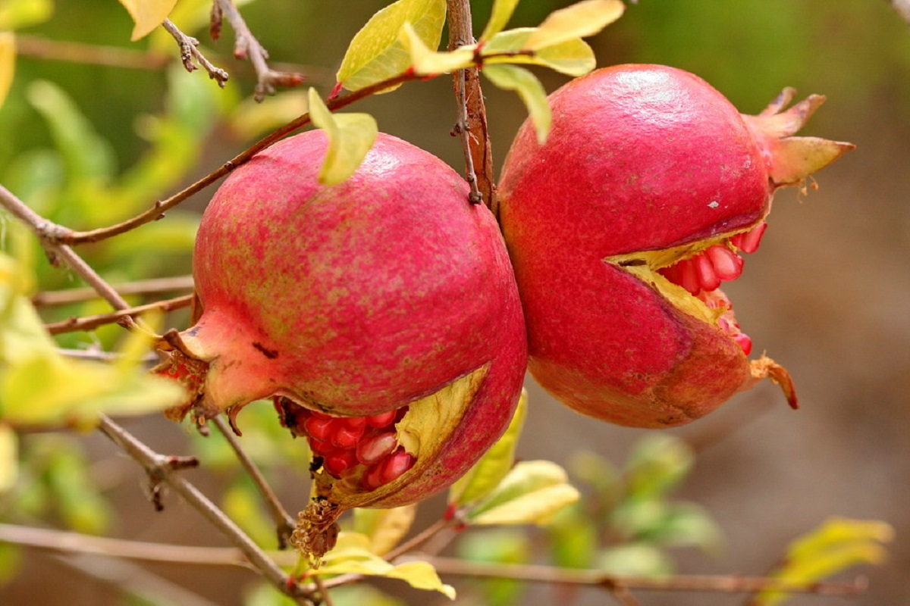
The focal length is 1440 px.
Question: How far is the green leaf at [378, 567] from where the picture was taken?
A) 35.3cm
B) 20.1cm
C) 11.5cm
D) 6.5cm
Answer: A

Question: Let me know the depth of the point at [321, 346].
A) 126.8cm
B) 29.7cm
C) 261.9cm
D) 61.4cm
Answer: B

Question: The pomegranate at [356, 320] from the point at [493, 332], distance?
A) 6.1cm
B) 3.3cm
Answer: B

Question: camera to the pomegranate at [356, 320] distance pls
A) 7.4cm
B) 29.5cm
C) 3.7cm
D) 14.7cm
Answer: B

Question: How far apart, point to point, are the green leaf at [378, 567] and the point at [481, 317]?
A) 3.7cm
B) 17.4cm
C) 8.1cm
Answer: C

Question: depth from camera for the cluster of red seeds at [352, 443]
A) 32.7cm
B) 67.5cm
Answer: A

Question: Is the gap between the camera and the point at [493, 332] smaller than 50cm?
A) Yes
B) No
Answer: A

